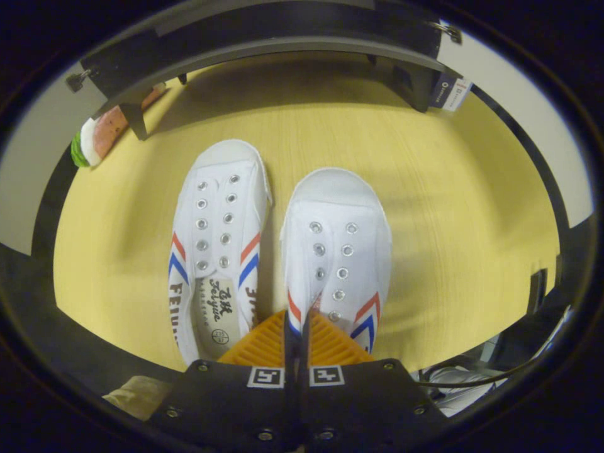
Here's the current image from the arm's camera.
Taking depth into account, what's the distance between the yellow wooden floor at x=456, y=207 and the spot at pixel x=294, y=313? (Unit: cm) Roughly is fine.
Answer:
Looks like 22 cm.
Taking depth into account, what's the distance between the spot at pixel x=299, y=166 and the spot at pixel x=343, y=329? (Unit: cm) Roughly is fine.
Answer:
Looks like 18 cm.
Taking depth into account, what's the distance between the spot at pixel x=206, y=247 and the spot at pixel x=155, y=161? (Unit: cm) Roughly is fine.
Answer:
Looks like 21 cm.
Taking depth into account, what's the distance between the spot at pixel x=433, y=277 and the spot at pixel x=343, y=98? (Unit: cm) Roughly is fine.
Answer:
Looks like 31 cm.
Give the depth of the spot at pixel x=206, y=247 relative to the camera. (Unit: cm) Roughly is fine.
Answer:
Somewhere near 14 cm.
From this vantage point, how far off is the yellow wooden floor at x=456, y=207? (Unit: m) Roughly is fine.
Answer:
That's 0.19 m.
